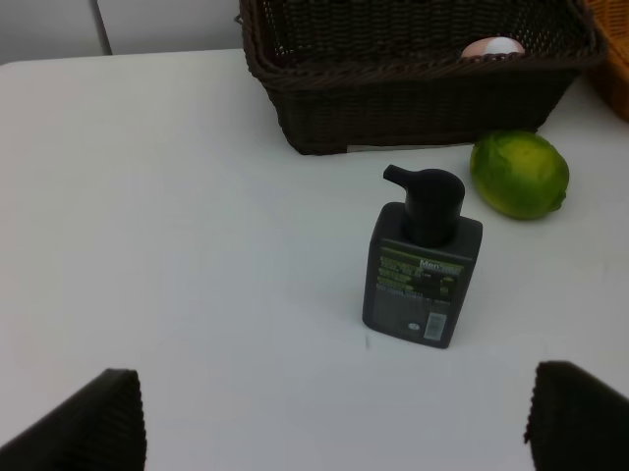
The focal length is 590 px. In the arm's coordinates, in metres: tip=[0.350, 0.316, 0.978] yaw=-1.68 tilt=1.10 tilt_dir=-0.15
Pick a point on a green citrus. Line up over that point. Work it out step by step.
Green citrus: at (521, 174)
Where the gripper would land: below the picture
Error right in the picture ≈ 0.168 m
Error up in the picture ≈ 0.277 m
Picture right, in the arm's axes = (cos(yaw), sin(yaw)) = (cos(-1.68), sin(-1.68)) = (-0.109, -0.994)
Picture up, in the arm's axes = (-sin(yaw), cos(yaw)) = (0.994, -0.109)
Move = error right × picture right + error up × picture up = 0.168 × (-0.109, -0.994) + 0.277 × (0.994, -0.109) = (0.257, -0.197) m
Goal = tip + move = (0.350, 0.316) + (0.257, -0.197) = (0.607, 0.119) m
Distance to move = √(0.257² + (-0.197)²) = 0.324 m
Already lined up (within 0.02 m)? 0.324 ≥ 0.02, so no
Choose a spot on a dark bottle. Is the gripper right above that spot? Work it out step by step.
Dark bottle: at (425, 247)
Where the gripper would land: below the picture
Error right in the picture ≈ 0.071 m
Error up in the picture ≈ 0.163 m
Picture right, in the arm's axes = (cos(yaw), sin(yaw)) = (cos(-1.68), sin(-1.68)) = (-0.109, -0.994)
Picture up, in the arm's axes = (-sin(yaw), cos(yaw)) = (0.994, -0.109)
Move = error right × picture right + error up × picture up = 0.071 × (-0.109, -0.994) + 0.163 × (0.994, -0.109) = (0.154, -0.088) m
Goal = tip + move = (0.350, 0.316) + (0.154, -0.088) = (0.504, 0.228) m
Distance to move = √(0.154² + (-0.088)²) = 0.177 m
Lined up (within 0.02 m)? 0.177 ≥ 0.02, so no
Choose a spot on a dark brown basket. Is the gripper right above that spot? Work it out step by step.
Dark brown basket: at (355, 73)
Where the gripper would land: below the picture
Error right in the picture ≈ 0.037 m
Error up in the picture ≈ 0.334 m
Picture right, in the arm's axes = (cos(yaw), sin(yaw)) = (cos(-1.68), sin(-1.68)) = (-0.109, -0.994)
Picture up, in the arm's axes = (-sin(yaw), cos(yaw)) = (0.994, -0.109)
Move = error right × picture right + error up × picture up = 0.037 × (-0.109, -0.994) + 0.334 × (0.994, -0.109) = (0.328, -0.073) m
Goal = tip + move = (0.350, 0.316) + (0.328, -0.073) = (0.678, 0.243) m
Distance to move = √(0.328² + (-0.073)²) = 0.336 m
Lined up (within 0.02 m)? 0.336 ≥ 0.02, so no
